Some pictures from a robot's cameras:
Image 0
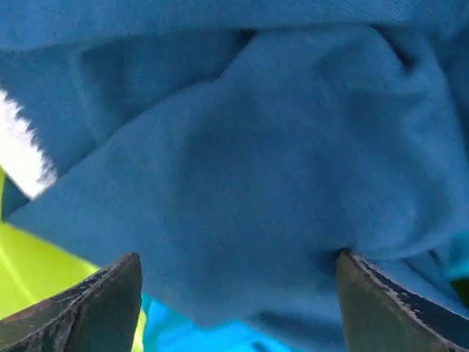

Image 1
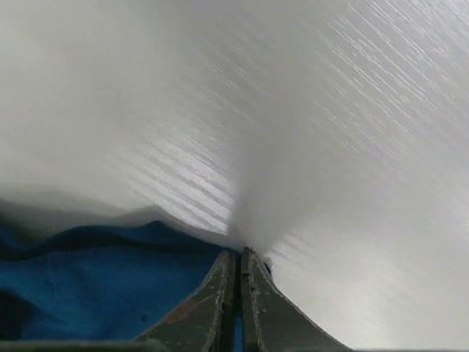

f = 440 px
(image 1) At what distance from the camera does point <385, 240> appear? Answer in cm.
14cm
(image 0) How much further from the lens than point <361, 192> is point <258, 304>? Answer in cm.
2cm
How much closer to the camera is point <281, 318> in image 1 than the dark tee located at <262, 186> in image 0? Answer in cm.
5cm
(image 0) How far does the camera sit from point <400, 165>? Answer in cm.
13cm
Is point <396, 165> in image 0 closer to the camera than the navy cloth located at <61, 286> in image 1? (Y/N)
Y
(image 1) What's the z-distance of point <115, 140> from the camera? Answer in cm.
13cm
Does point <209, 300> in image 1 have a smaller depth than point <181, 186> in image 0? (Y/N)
Y
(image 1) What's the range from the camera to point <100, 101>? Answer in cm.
13cm
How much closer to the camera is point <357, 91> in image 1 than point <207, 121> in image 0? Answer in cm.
2cm
